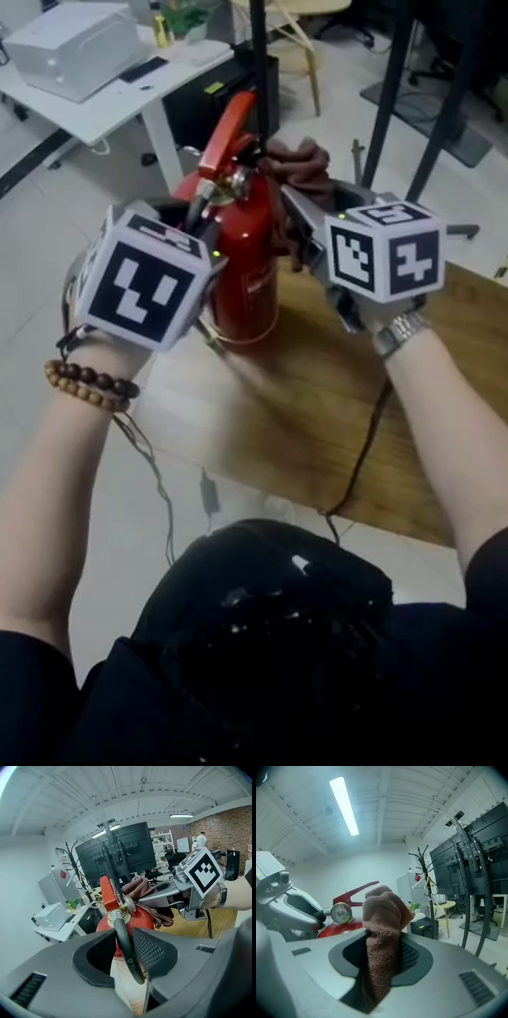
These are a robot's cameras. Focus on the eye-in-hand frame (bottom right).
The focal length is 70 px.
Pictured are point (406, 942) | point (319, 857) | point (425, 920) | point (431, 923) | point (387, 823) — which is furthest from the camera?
point (319, 857)

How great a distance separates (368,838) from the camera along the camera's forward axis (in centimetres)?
197.5

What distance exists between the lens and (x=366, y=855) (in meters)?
2.026

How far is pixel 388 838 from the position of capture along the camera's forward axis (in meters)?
2.074

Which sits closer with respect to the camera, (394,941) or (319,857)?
(394,941)

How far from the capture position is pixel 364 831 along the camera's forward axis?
163.8 centimetres

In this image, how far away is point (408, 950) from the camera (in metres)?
0.063

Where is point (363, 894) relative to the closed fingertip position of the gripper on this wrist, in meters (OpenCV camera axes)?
(-0.507, 0.009, 1.870)

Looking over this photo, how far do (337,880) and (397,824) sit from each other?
2.258 m

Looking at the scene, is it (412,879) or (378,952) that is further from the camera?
(412,879)

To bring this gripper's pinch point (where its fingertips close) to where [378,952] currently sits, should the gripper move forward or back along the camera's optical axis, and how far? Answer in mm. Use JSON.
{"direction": "back", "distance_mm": 41}

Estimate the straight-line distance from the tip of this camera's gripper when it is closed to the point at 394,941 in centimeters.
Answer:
4.1

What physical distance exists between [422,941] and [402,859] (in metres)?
2.349

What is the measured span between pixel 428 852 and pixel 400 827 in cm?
116.4

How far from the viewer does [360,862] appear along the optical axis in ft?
6.568

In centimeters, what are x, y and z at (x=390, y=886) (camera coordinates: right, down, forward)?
(23.7, -14.3, 203.3)

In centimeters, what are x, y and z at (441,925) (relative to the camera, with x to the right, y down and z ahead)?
(125.6, 71.0, 125.6)

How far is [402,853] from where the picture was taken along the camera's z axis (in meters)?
2.104

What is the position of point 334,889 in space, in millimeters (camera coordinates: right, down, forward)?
(-1358, -60, 1915)

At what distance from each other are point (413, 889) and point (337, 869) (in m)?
2.091

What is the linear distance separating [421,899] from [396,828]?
2022 mm

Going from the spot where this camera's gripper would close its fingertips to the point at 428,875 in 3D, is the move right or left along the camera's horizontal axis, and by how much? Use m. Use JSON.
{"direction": "right", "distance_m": 0.629}

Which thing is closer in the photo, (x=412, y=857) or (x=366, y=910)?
(x=366, y=910)

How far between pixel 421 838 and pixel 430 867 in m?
1.073

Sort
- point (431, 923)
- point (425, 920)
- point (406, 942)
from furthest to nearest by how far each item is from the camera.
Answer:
point (425, 920) > point (431, 923) > point (406, 942)

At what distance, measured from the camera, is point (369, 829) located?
5.336 ft

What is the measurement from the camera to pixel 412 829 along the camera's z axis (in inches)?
68.85
